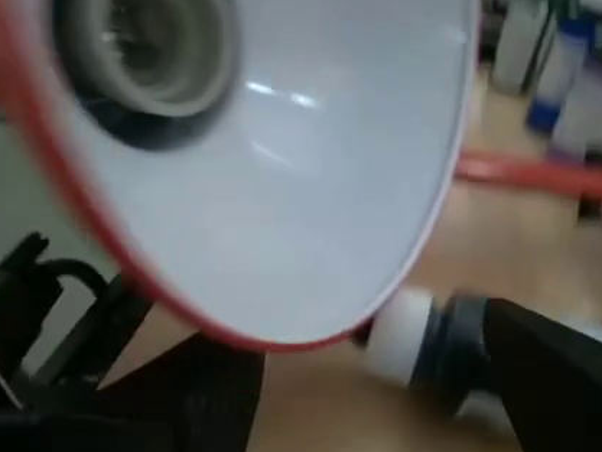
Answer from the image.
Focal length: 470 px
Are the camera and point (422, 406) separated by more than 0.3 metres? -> No.
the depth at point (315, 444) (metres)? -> 0.126 metres.
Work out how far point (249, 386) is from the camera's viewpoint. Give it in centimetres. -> 8.8 centimetres.
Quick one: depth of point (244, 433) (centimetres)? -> 8.6 centimetres.
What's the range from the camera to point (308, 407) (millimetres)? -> 136 millimetres.
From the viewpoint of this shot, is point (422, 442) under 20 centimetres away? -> Yes.
